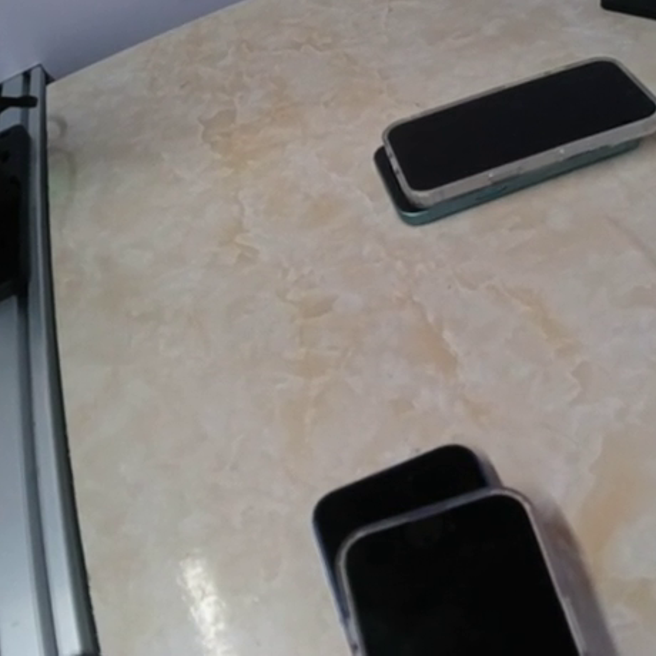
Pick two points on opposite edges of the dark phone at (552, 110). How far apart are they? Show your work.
Actual size: about 14.5 cm
Endpoints: (398, 162), (636, 83)
Size in the image = sqrt((636 - 398)^2 + (162 - 83)^2) = 251 px
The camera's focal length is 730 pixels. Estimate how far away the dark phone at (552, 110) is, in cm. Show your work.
Depth = focal length * actual size / size in the image = 730 * 14.5 / 251 = 42.2 cm
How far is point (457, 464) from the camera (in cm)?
28.5
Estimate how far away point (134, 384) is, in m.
0.352
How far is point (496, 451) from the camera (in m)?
0.298
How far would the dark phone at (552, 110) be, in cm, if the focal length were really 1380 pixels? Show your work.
Depth = focal length * actual size / size in the image = 1380 * 14.5 / 251 = 79.7 cm
